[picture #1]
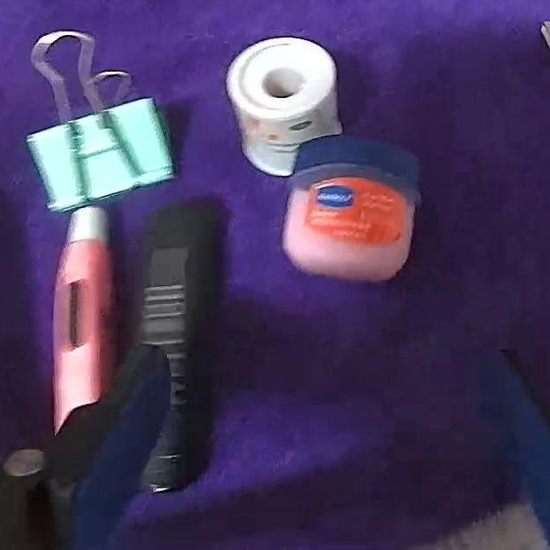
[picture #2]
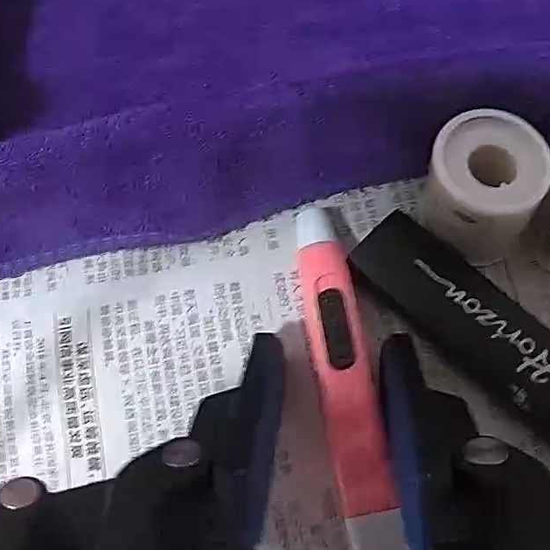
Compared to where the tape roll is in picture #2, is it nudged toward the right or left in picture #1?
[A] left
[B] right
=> A
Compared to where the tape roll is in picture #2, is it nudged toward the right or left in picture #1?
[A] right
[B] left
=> B
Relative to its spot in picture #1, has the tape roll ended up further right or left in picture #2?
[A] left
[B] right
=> B
